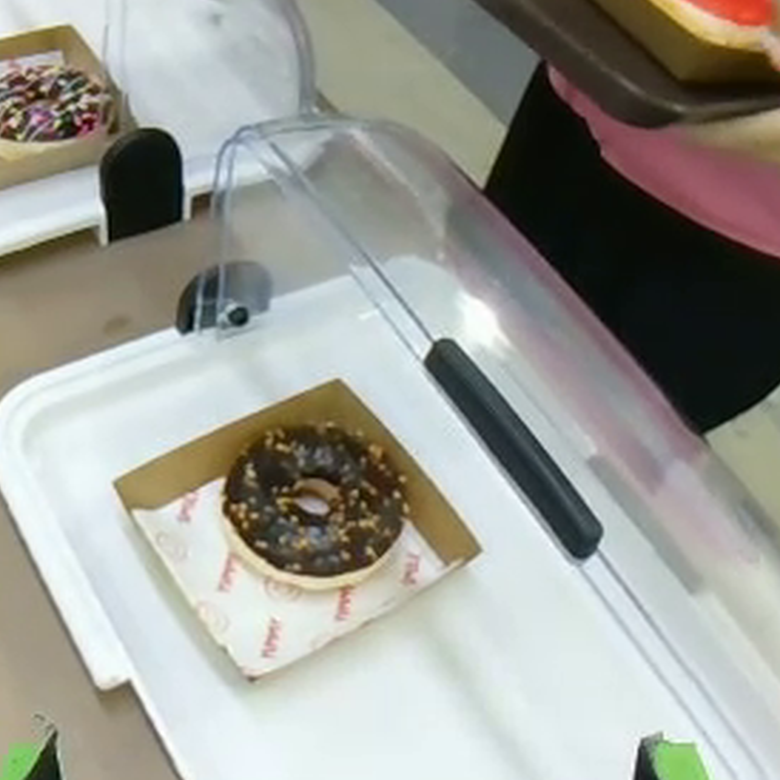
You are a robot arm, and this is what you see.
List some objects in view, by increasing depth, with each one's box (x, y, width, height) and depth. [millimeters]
- chocolate donut: [222, 424, 185, 165], 520 mm
- cardboard food tray: [114, 379, 367, 299], 527 mm

